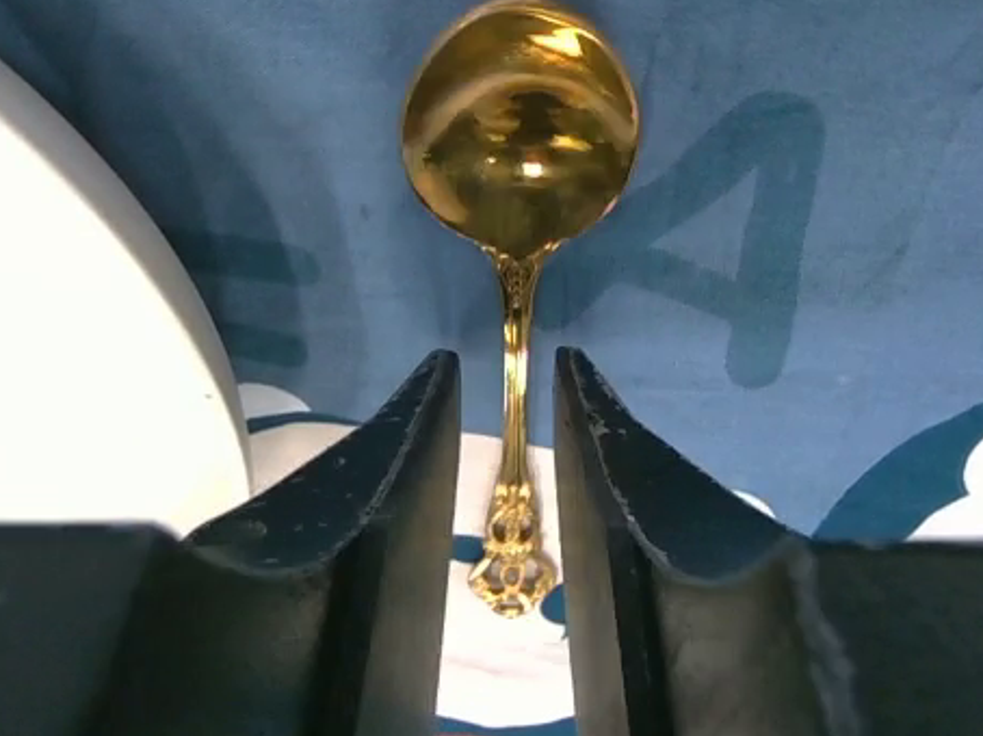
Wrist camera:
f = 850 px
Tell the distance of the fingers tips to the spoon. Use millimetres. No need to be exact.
~48mm
